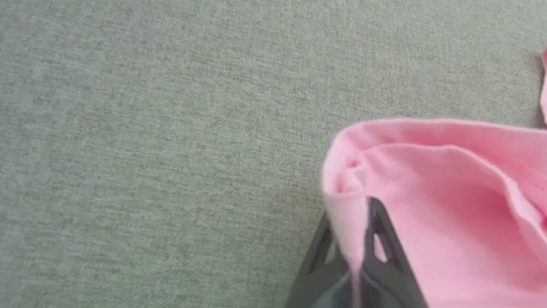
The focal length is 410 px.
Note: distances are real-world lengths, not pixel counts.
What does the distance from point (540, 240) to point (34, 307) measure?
0.14 metres

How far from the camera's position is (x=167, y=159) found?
13.9 centimetres

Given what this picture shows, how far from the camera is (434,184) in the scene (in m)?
0.13

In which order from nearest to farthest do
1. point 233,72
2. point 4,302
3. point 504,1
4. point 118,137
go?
point 4,302
point 118,137
point 233,72
point 504,1

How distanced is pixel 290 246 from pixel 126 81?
8.1cm

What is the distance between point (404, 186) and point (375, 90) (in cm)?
6.0

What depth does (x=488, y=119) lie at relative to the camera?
178 millimetres

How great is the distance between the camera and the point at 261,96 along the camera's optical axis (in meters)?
0.16

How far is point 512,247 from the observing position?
0.407 ft

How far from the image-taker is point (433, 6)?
219mm

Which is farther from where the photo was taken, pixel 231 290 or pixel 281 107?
pixel 281 107

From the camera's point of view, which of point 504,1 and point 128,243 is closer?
point 128,243

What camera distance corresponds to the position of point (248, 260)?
0.414 ft

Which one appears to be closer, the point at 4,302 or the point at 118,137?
the point at 4,302

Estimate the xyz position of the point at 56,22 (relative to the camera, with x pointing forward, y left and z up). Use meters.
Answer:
(0.160, 0.077, 0.047)

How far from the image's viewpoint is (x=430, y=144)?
0.12 m

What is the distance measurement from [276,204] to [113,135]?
0.185ft

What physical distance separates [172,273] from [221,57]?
0.09 metres

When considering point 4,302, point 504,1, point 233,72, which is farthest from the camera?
point 504,1

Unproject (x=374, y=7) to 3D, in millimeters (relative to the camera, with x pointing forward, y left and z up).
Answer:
(206, -51, 75)

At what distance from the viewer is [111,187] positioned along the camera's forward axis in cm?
13.1

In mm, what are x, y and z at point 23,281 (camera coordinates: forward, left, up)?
(115, 66, -34)

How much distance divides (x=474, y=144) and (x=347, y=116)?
5.4 centimetres
